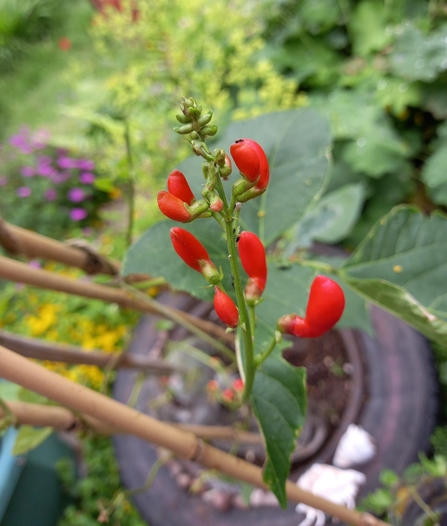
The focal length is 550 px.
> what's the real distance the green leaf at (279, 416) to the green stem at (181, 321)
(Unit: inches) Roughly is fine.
Approximately 4 inches.
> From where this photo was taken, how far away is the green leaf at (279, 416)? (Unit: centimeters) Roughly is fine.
Maybe 18 centimeters.
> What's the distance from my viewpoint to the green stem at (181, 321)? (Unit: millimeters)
Roughly 272 millimeters.
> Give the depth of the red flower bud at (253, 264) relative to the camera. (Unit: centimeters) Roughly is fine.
Somewhere near 18 centimeters.
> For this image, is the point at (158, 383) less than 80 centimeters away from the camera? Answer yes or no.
Yes
